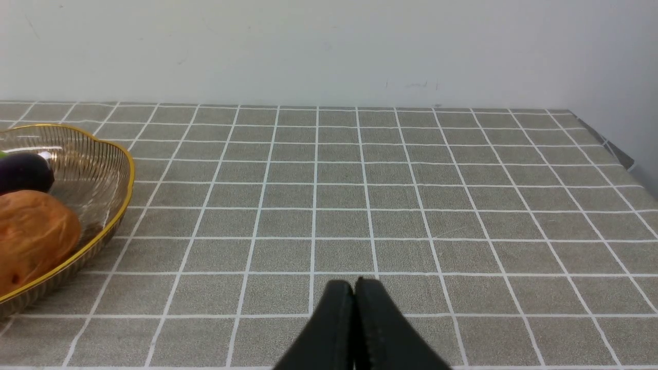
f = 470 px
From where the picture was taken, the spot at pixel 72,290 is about 35 centimeters away.
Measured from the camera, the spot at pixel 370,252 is 39 centimeters away.
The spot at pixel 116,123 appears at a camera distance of 56 centimeters.
